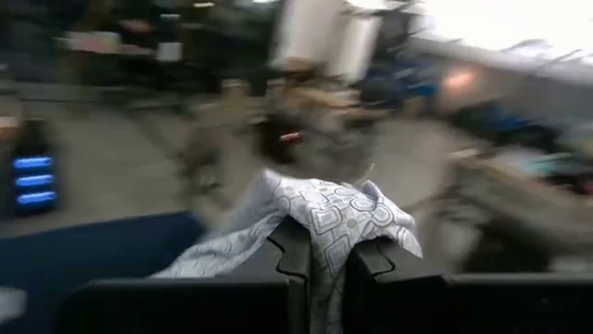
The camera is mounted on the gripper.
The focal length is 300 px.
Query: Find the distance between the surface at column 429, row 52 and the camera. Give it in metres.
Result: 3.6 meters
Query: Which sits in front relative to the camera, the surface at column 460, row 75 or the surface at column 90, row 207?
Result: the surface at column 90, row 207
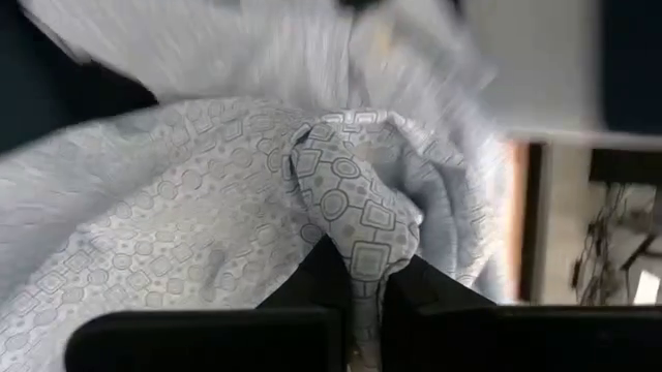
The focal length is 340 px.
Query: Which sits in front relative to the camera, the surface at column 349, row 252 or the surface at column 214, row 328?
Result: the surface at column 214, row 328
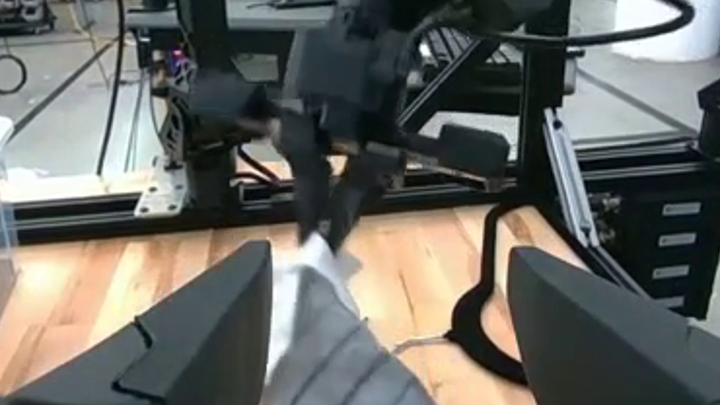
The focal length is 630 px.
Query: Which sits in front relative to the camera, the surface at column 92, row 267 or the surface at column 658, row 267?
Result: the surface at column 92, row 267
